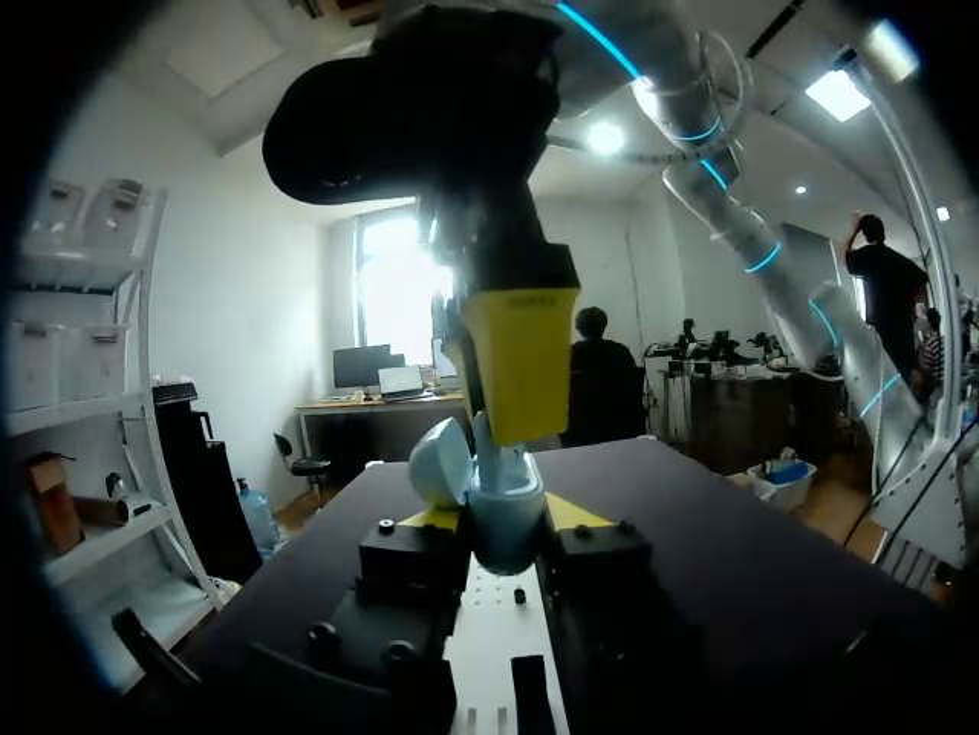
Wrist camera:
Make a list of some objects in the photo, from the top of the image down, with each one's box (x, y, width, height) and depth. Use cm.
black monitor: [333, 345, 59, 42], 255.3 cm
laptop: [378, 366, 49, 37], 228.0 cm
wooden desk: [295, 392, 170, 64], 209.1 cm
black stool: [274, 433, 56, 71], 162.3 cm

